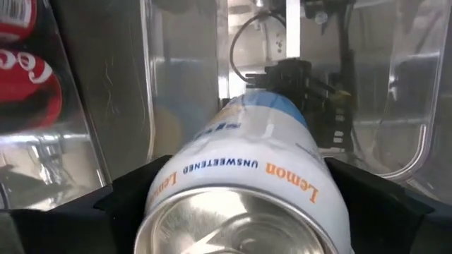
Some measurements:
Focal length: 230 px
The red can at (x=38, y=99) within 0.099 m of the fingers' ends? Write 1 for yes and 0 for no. 0
